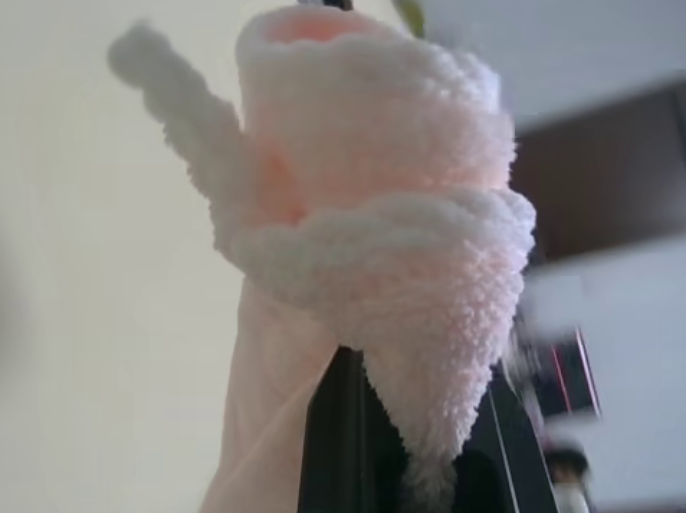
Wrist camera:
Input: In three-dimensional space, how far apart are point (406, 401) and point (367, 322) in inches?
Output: 0.5
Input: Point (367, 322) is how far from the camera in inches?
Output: 3.6
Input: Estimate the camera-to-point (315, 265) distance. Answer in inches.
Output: 3.7
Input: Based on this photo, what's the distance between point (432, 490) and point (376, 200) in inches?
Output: 1.8
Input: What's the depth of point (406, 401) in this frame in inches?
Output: 3.4
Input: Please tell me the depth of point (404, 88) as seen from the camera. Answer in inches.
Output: 3.8
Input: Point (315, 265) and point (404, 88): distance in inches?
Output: 1.3
